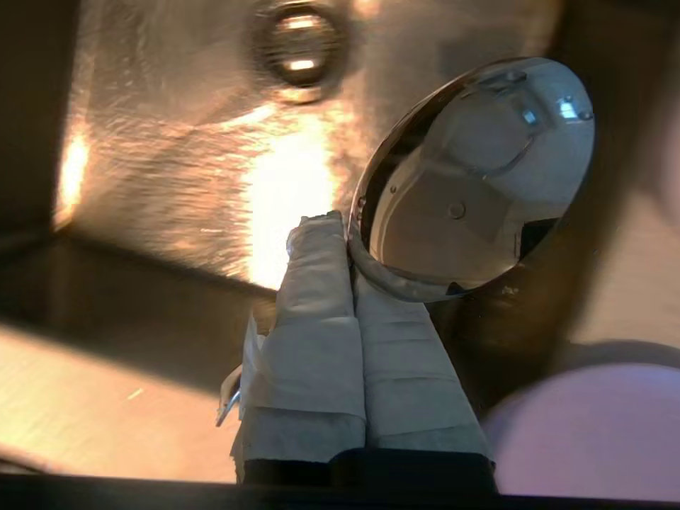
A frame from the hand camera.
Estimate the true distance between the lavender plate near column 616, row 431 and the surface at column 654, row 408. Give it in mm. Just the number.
26
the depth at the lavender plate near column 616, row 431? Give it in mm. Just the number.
295
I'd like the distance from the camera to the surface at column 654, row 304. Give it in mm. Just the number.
287
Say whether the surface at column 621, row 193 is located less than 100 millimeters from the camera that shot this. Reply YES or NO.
NO
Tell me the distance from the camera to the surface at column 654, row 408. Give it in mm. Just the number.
289
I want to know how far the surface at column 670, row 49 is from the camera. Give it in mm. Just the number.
274
